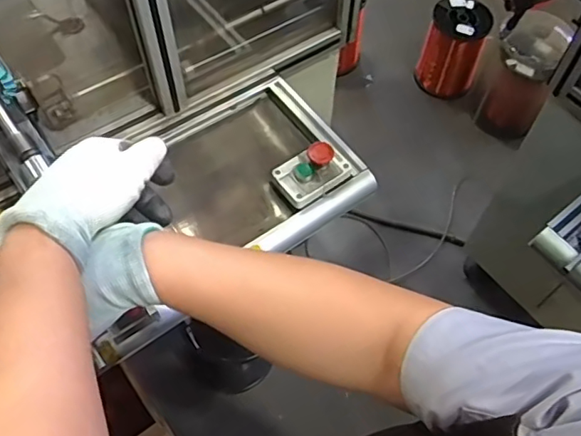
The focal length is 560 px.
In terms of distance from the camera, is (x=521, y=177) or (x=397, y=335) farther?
(x=521, y=177)

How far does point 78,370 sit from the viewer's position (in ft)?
1.140

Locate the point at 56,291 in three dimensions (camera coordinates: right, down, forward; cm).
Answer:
(-14.2, 4.5, 35.3)

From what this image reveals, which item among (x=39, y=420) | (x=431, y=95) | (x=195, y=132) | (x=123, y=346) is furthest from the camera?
(x=431, y=95)

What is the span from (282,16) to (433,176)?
101.2 centimetres

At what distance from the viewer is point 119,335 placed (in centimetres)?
71.7

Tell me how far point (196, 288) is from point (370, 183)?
51.0cm

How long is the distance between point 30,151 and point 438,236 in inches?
61.17

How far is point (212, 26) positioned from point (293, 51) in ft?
0.504

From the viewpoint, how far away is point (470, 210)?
188.6cm

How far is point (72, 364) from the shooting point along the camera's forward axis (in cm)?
34.5

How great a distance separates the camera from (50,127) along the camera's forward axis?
86.1cm

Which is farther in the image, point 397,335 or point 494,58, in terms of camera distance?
point 494,58

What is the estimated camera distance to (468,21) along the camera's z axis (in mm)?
2091

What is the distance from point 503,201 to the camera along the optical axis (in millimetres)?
1414

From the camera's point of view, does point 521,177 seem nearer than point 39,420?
No

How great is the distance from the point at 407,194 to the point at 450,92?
1.916ft

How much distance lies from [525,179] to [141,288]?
3.694 ft

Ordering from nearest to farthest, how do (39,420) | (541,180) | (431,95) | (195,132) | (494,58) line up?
(39,420), (195,132), (541,180), (494,58), (431,95)

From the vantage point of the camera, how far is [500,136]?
2.194 m

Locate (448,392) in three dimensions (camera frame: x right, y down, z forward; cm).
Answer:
(10.3, 11.4, 35.9)

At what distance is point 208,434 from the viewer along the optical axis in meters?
1.508

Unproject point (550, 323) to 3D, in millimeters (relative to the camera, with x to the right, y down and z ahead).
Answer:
(738, 299, 1549)
